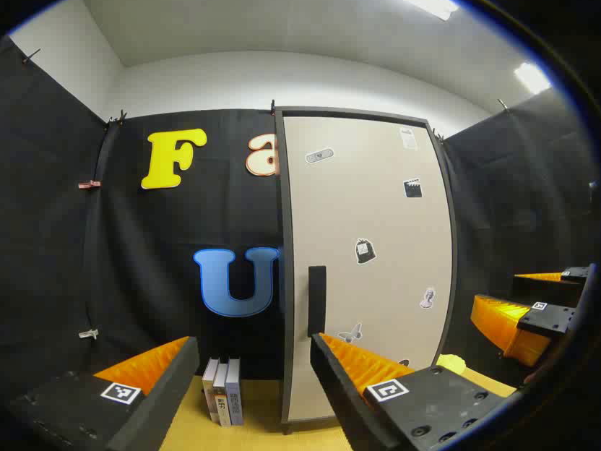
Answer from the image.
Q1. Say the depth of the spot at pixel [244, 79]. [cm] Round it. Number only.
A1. 102

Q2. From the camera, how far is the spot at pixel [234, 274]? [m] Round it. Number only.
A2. 0.79

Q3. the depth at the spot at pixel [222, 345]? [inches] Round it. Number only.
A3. 29

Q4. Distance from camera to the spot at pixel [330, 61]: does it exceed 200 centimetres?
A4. No.

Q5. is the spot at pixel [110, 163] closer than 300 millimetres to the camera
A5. No.

